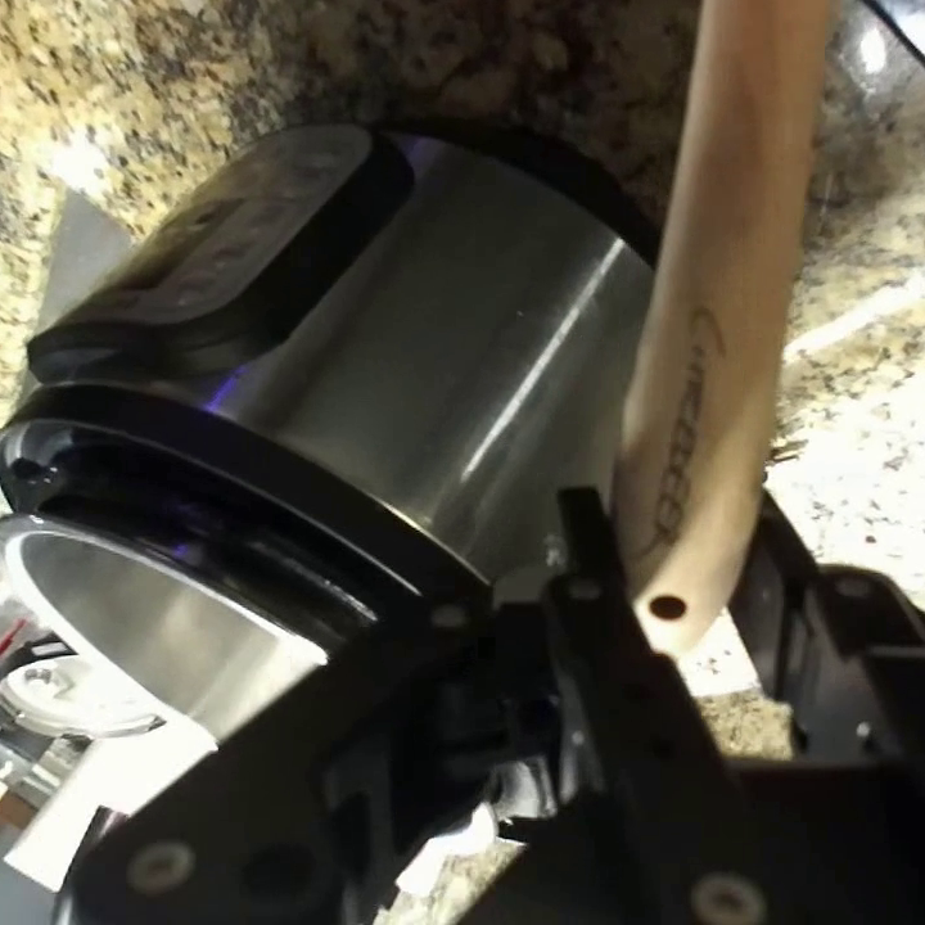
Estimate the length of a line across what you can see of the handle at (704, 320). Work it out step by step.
Real size ≈ 2.1 cm
Opposite edges: (650, 312), (784, 332)
Apparent size = √((784 - 650)² + (332 - 312)²) = 135 px
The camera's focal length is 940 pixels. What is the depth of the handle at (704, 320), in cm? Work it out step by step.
Depth = focal length · real size / apparent size = 940 · 2.1 / 135 = 14.6 cm
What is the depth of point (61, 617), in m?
0.366
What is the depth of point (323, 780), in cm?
9.2
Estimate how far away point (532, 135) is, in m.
0.354
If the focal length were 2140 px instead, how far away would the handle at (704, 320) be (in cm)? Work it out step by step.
Depth = focal length · real size / apparent size = 2140 · 2.1 / 135 = 33.3 cm
